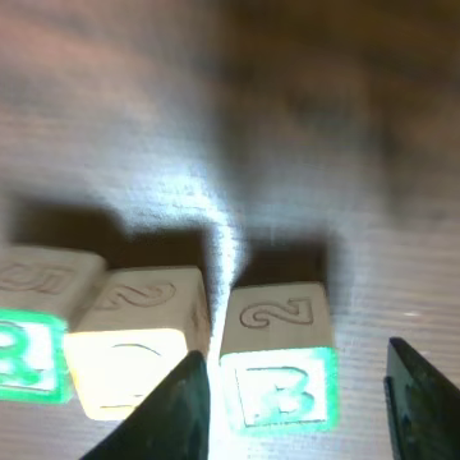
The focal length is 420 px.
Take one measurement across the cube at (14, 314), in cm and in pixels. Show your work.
Actual span ~ 4.1 cm
Opposite edges: (7, 398), (20, 247)
Apparent span = sqrt((20 - 7)**2 + (398 - 247)**2) = 152 px
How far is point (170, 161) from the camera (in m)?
0.11
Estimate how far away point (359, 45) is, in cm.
10.2
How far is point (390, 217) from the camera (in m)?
0.12
